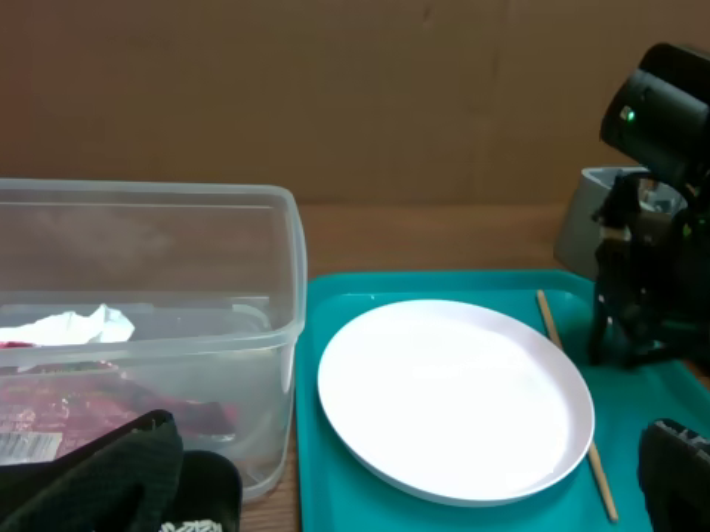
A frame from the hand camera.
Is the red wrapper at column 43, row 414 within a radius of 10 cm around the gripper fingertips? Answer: no
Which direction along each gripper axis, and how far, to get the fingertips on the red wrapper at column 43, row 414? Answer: left 15.8 cm, down 7.5 cm and forward 8.5 cm
